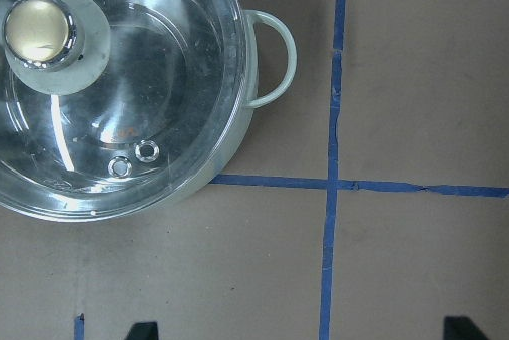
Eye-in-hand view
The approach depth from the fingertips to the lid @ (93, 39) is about 15.1 cm.
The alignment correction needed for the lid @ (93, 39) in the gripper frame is 12.2 cm left and 12.3 cm up.
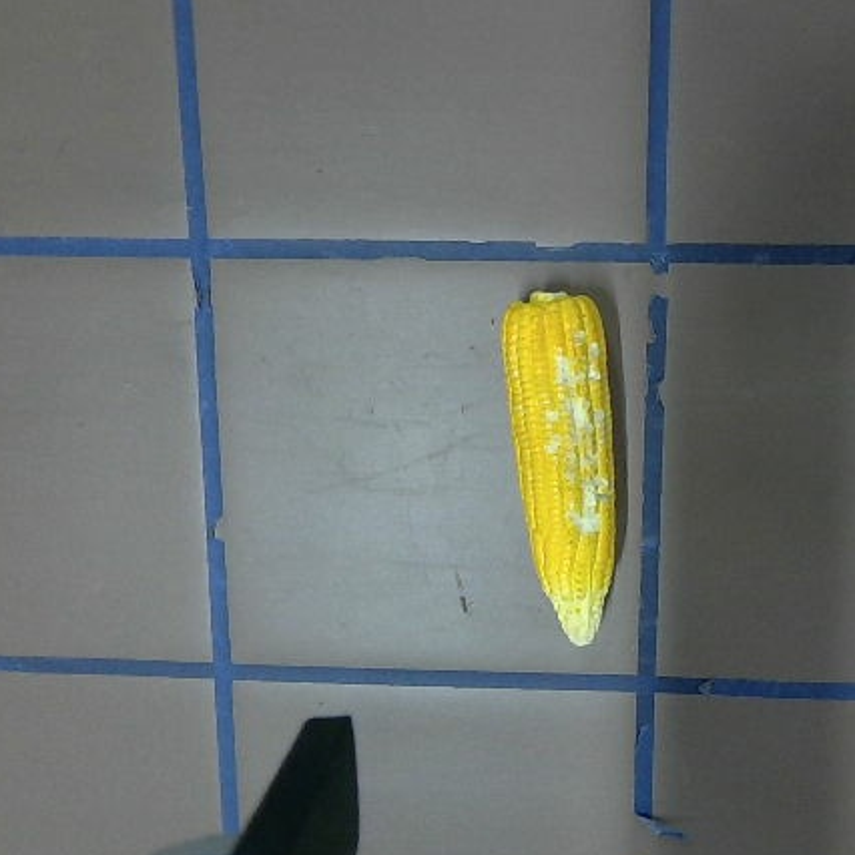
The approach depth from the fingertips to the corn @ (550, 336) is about 30.3 cm.
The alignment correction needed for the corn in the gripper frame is 1.7 cm left and 5.7 cm up.
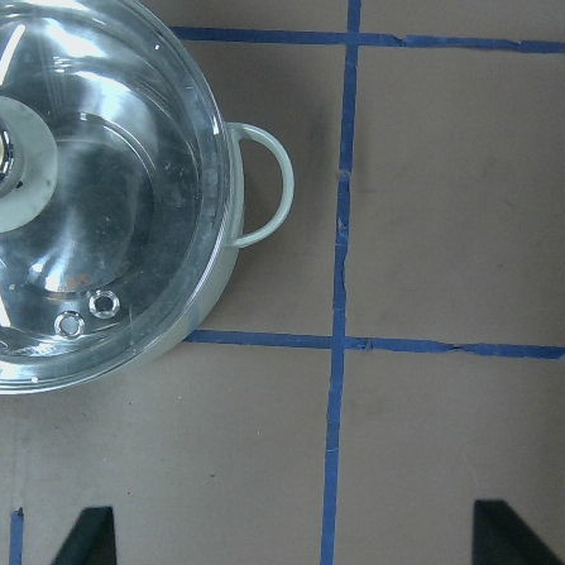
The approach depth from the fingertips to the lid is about 14.6 cm.
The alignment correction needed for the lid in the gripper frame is 12.0 cm left and 11.6 cm up.
